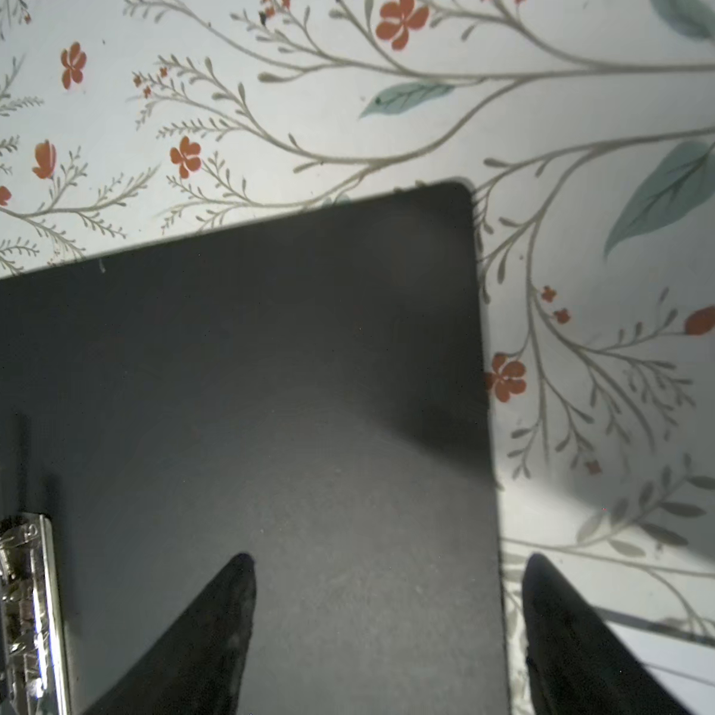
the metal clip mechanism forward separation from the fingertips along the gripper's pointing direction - 6.2 cm
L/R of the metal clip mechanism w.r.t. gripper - Left
